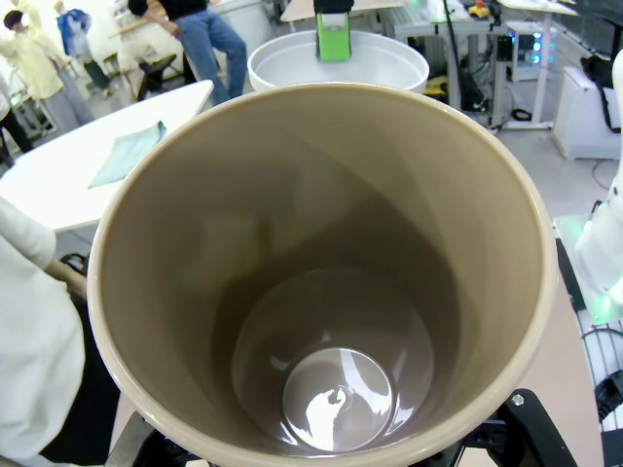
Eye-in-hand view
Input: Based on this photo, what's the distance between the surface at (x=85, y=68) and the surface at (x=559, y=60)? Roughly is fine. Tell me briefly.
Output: Around 6.0 m, point to point.
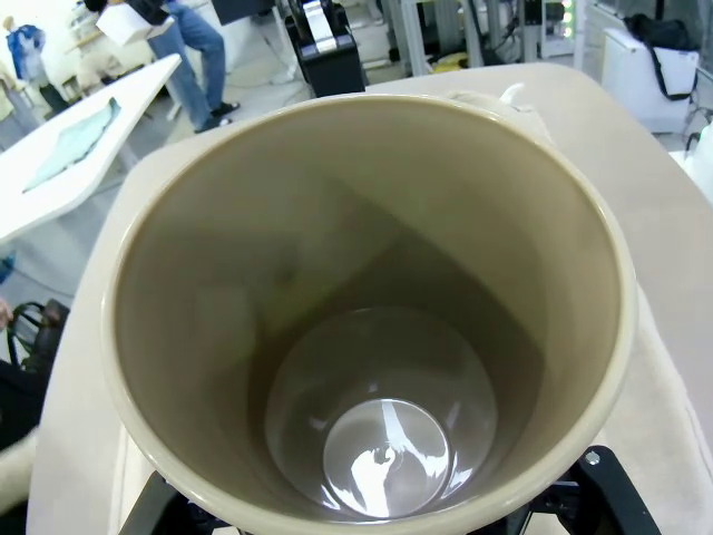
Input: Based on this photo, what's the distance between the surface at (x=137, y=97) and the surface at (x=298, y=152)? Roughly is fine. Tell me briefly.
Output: Around 0.8 m, point to point.
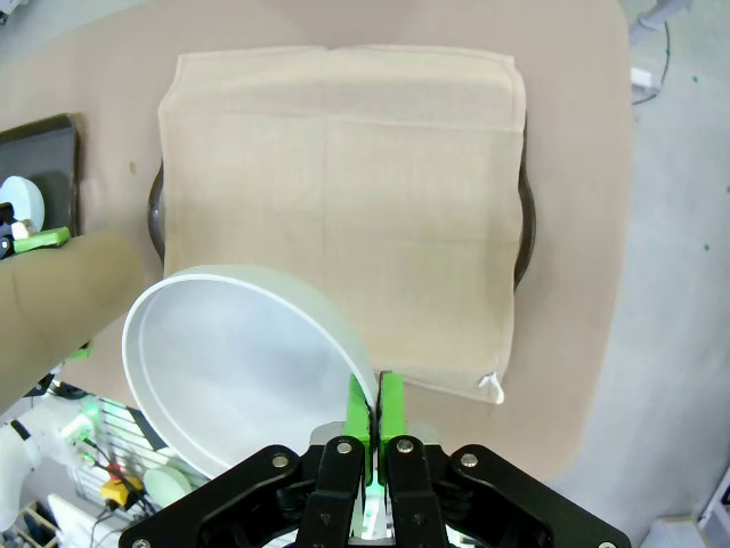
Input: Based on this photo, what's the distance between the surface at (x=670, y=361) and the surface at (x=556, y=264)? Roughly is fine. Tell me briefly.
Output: Around 1.3 m, point to point.
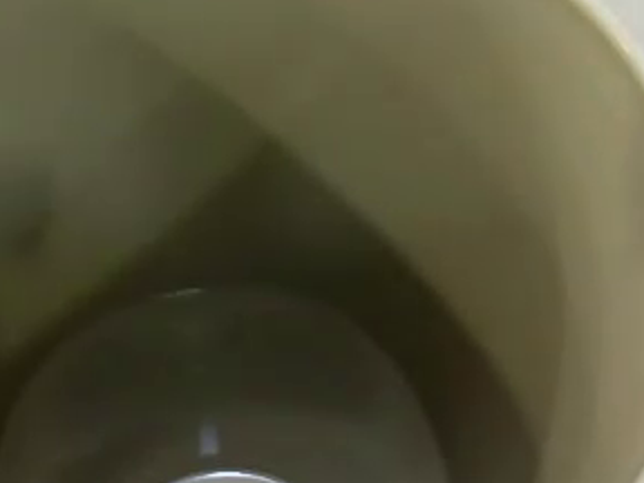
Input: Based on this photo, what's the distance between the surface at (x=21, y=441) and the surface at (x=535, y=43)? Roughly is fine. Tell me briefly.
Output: Around 0.1 m, point to point.
